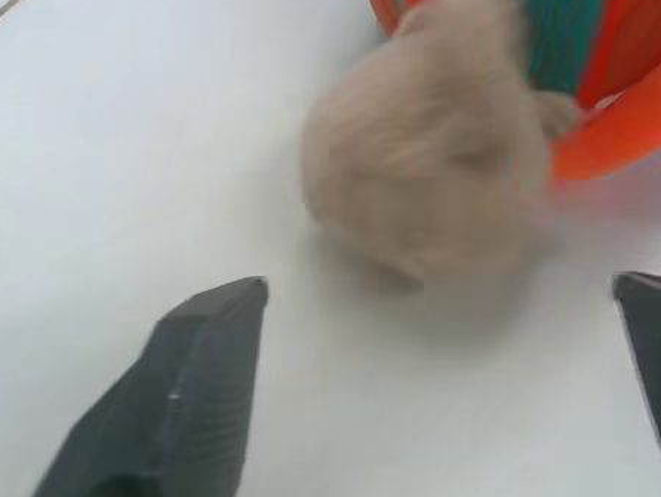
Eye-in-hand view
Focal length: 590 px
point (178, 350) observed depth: 7 cm.
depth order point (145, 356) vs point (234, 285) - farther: Point (234, 285).
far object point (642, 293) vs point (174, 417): Point (642, 293).
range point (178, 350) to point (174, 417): 1 cm.
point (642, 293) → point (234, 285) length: 7 cm.
